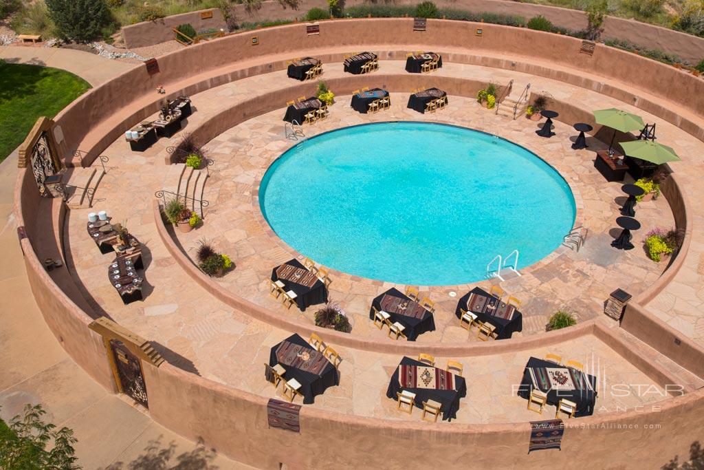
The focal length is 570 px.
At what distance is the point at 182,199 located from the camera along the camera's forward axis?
70.0 ft

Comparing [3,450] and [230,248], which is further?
[230,248]

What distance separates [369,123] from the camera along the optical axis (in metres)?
28.1

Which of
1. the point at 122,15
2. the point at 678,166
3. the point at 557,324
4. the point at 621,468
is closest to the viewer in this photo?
the point at 621,468

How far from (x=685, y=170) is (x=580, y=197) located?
448 centimetres

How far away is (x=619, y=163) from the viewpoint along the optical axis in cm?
2333

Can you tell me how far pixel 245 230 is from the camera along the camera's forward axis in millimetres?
20500

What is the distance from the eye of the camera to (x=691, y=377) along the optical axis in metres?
14.8

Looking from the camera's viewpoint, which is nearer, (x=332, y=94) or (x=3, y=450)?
(x=3, y=450)

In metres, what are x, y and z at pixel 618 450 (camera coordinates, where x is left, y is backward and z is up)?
(-5.92, -12.57, -4.78)

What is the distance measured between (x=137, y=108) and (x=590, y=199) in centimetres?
2032

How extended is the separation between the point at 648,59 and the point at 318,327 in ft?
74.5

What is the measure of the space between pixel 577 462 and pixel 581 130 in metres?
17.1

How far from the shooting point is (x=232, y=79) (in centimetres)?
3006

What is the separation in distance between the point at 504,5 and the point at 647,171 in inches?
651

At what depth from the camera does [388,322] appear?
16.3 metres

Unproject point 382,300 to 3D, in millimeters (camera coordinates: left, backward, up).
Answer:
(-901, -16656, -1922)

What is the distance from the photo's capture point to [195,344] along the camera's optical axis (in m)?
15.5

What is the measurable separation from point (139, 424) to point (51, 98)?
20883mm

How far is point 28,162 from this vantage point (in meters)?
19.1

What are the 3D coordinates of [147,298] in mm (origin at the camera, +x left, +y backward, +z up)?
(6150, -17016, -1923)

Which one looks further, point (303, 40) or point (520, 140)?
point (303, 40)

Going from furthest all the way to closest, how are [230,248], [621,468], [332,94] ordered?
[332,94] → [230,248] → [621,468]
